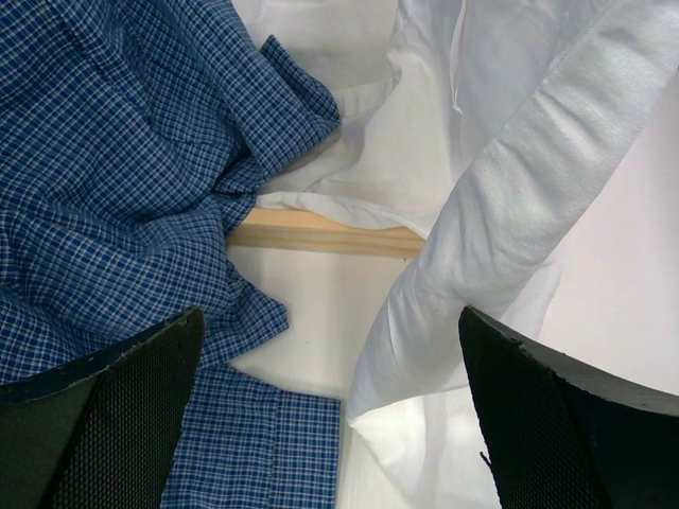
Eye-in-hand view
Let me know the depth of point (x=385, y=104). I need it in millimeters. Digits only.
352
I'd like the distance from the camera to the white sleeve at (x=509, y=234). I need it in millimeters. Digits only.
129
